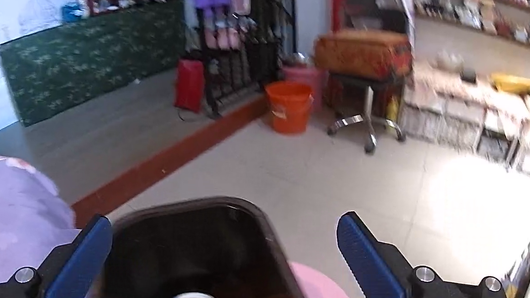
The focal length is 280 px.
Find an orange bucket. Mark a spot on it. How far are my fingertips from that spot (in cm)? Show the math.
Where the fingertips would meet: at (228, 216), depth ≈ 12.9 cm
Orange bucket: at (291, 99), depth ≈ 161.3 cm
Forward = object depth - fingertip depth = 161.3 - 12.9 = 148.4 cm
Right of the fingertips ≈ 38.2 cm
Down from the fingertips ≈ -26.7 cm
Total distance = √(forward² + right² + down²) = √(148.4² + 38.2² + (-26.7)²) = 155.5 cm
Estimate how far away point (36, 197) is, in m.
0.338
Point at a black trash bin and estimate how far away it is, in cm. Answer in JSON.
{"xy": [215, 246], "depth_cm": 38.5}
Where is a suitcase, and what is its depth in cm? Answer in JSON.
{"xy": [355, 52], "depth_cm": 130.5}
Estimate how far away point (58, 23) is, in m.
2.267
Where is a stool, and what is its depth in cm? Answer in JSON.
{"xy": [367, 83], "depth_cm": 130.6}
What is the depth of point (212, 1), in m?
1.403
